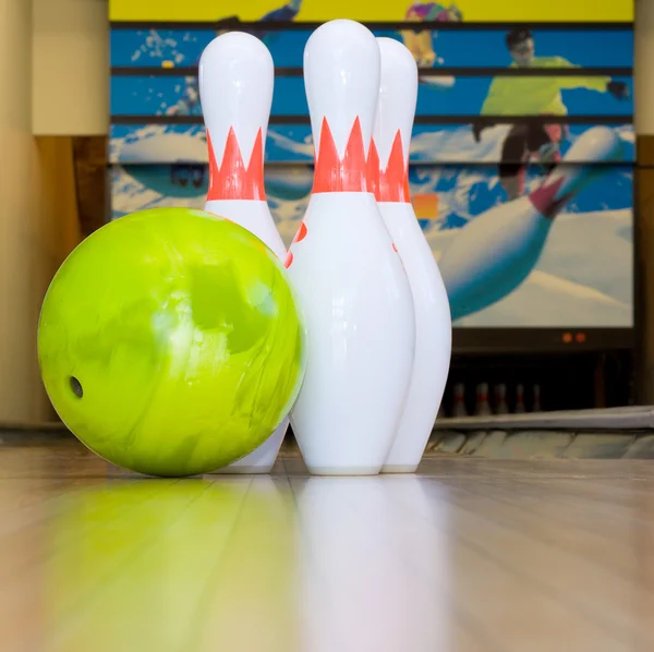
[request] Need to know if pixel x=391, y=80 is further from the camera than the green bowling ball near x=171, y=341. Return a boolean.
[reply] True
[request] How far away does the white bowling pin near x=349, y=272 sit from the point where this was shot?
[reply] About 1.45 meters
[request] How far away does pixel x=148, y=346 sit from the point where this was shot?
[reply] About 1.36 meters
